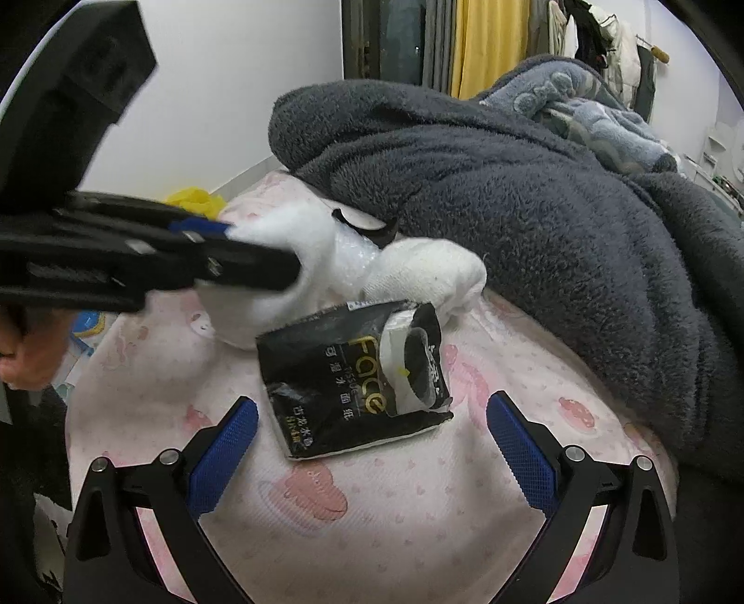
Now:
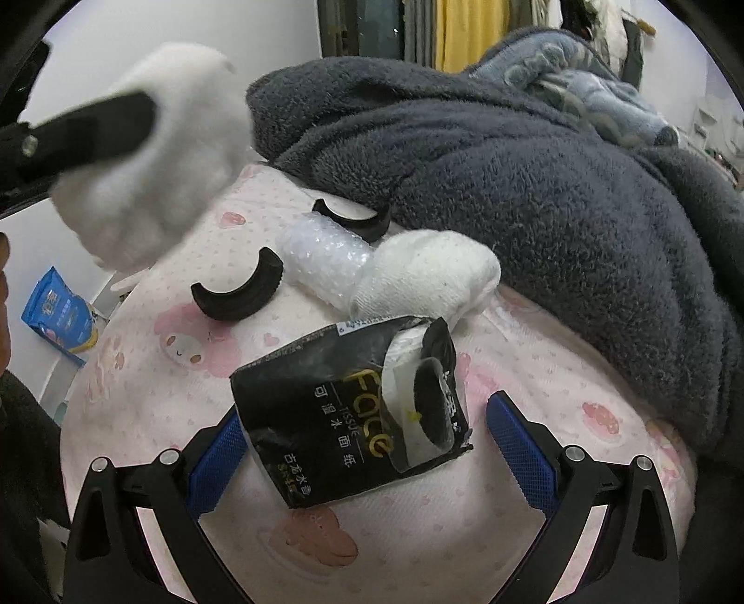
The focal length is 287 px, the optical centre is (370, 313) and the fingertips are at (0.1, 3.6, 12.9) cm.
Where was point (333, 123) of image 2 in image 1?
[352, 142]
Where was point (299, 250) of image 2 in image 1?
[318, 248]
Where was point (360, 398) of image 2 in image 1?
[361, 360]
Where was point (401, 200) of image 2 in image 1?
[407, 214]
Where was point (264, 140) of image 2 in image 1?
[288, 150]
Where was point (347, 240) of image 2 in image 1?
[360, 242]
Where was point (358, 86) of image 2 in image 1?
[377, 109]
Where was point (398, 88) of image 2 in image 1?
[412, 113]
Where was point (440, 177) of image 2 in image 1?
[442, 196]
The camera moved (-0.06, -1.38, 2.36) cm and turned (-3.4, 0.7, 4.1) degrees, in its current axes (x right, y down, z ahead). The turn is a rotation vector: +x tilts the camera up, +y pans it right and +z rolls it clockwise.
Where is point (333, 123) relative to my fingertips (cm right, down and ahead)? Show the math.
In image 1: (352, 142)
Lens distortion: too large to triangulate
Depth by eye ≈ 19.7 cm
Right of the camera ≈ -3.1 cm
Down from the camera ≈ -15.6 cm
Offset = (right, down, depth) - fingertips = (-3.1, -15.6, 19.7) - (0.1, 3.6, 12.9) = (-3.2, -19.2, 6.8) cm
Between the fingers? no
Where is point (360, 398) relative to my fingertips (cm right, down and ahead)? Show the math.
In image 1: (361, 360)
Lens distortion: small
With the camera's turn undone = (361, 360) rotated by (3.4, -0.7, -4.1) degrees = (360, 343)
Shift in y = 343 - 398 = -55 px
Pixels from centre = 343 - 313 = 30 px
Depth = (focal length × move down - pixels from centre × move ahead) / shift = (287 × (-1.38) - 30 × 2.36) / (-55) = (-396.06 - 70.8) / (-55) = -466.86 / (-55) = 8.5 cm
Right of the camera = (x - centre x) × depth / focal length = (360 - 370) × 8.5 / 287 = -0.3 cm
Down from the camera = (y - centre y) × depth / focal length = (398 - 313) × 8.5 / 287 = 2.5 cm
Offset = (right, down, depth) - fingertips = (-0.3, 2.5, 8.5) - (0.1, 3.6, 12.9) = (-0.4, -1.1, -4.4) cm
Between the fingers? no
